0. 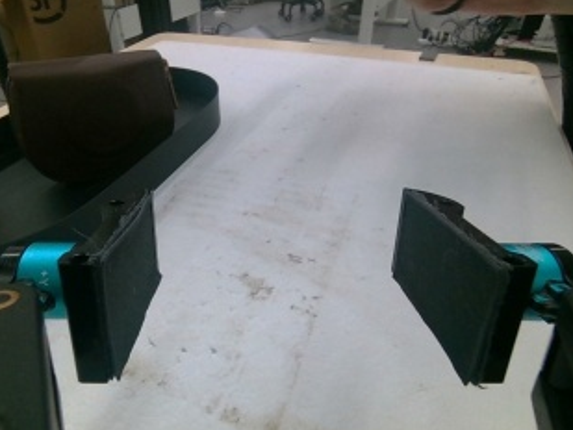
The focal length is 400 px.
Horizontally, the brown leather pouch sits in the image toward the left.
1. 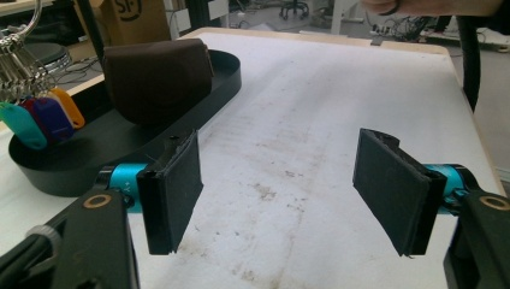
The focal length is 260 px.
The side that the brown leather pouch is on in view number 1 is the left.
